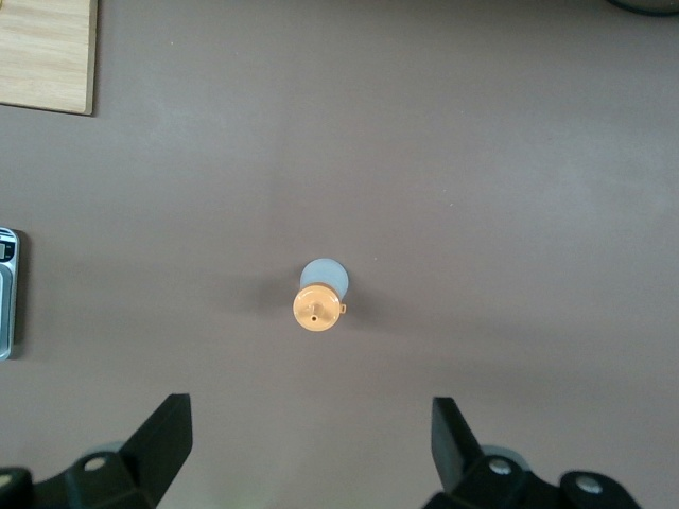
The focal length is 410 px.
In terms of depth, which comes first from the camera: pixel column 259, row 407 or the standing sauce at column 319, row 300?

standing sauce at column 319, row 300

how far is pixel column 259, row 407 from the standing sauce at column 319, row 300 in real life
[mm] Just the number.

288

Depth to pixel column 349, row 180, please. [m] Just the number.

0.595

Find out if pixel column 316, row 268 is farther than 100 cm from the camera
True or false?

False.

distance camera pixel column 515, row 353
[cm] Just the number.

62.6

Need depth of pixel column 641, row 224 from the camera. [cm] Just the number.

59.7

